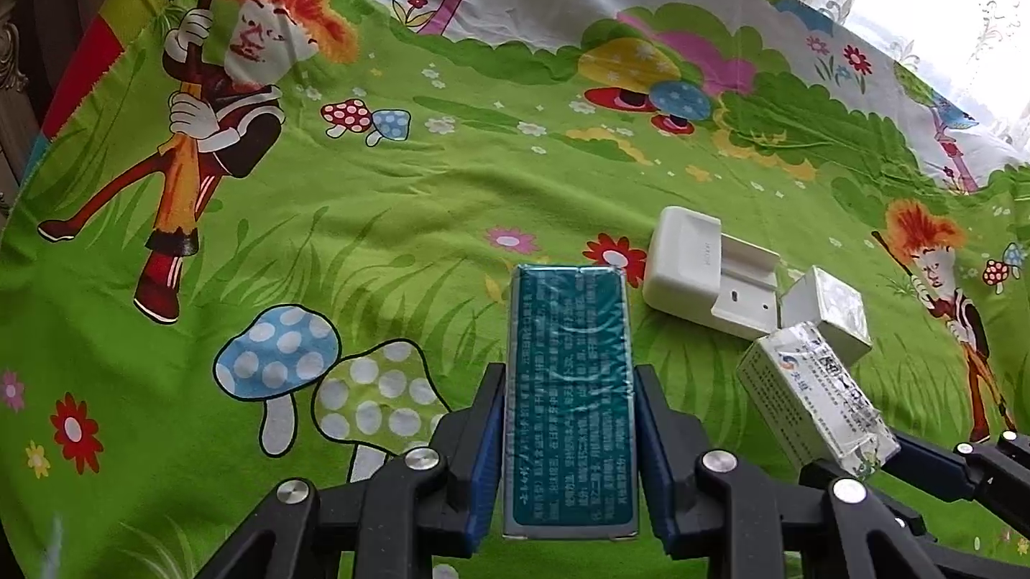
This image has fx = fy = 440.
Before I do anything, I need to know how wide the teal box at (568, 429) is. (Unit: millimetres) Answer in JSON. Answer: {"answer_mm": 29}
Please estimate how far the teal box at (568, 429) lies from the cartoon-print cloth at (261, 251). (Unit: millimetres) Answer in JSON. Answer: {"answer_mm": 177}
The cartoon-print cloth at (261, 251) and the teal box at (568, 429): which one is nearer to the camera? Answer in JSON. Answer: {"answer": "teal box"}
